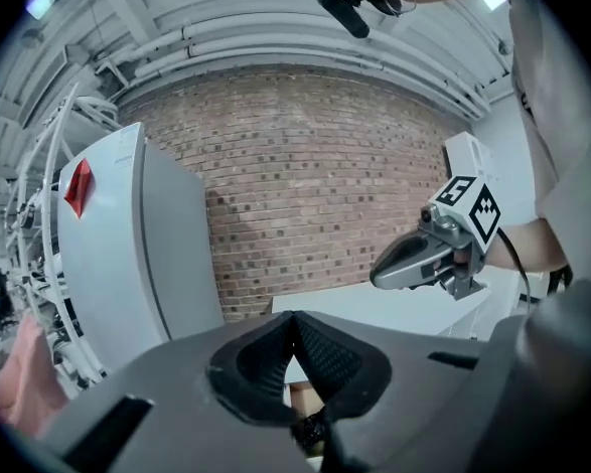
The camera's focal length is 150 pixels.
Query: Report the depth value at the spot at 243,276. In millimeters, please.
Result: approximately 930 mm
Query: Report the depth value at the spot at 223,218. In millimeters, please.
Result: approximately 892 mm
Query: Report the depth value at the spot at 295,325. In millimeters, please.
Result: approximately 100 mm
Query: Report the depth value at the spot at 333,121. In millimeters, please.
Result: approximately 952 mm
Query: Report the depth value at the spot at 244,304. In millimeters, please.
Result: approximately 941 mm
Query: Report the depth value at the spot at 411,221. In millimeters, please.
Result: approximately 1086 mm
